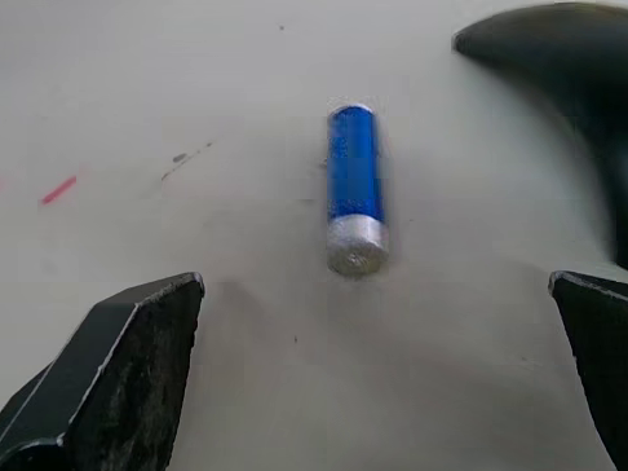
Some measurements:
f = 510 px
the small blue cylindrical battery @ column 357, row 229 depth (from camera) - 0.11 meters.
